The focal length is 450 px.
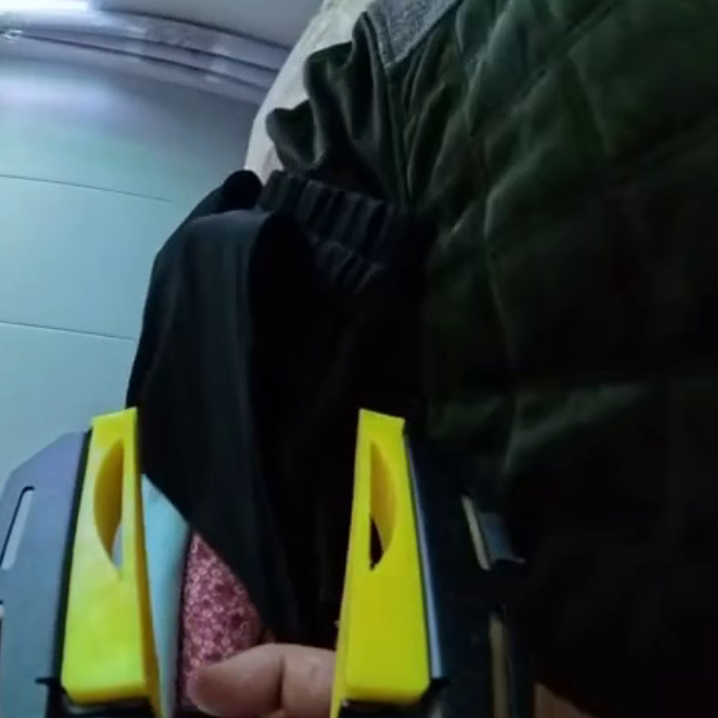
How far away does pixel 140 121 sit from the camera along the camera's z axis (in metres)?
1.759

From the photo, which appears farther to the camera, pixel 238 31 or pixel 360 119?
pixel 238 31

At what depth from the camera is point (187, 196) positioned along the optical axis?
1.805m

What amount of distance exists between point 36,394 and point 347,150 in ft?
5.134

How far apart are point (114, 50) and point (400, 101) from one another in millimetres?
2067

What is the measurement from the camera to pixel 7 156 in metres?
1.413

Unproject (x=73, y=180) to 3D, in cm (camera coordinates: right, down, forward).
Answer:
(-112.4, -79.2, 155.1)

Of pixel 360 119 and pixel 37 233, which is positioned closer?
pixel 360 119

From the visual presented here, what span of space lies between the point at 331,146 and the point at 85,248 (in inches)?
64.79

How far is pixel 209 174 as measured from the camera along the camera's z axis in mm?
1884

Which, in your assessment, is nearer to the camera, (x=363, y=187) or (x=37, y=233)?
(x=363, y=187)

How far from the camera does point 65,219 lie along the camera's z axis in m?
1.507

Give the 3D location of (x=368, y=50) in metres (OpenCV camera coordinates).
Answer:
(0.017, -0.211, 0.277)

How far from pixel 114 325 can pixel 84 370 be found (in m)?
0.211

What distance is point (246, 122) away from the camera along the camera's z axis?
2.032 m

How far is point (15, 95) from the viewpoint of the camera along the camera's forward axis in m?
1.465

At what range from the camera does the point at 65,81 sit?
1.598 m

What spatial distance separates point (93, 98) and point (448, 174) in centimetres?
219.4

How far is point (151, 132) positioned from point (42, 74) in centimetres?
63.8

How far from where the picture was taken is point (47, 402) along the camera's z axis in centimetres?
134.8

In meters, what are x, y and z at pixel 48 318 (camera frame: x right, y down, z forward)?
(-1.129, -0.190, 1.407)
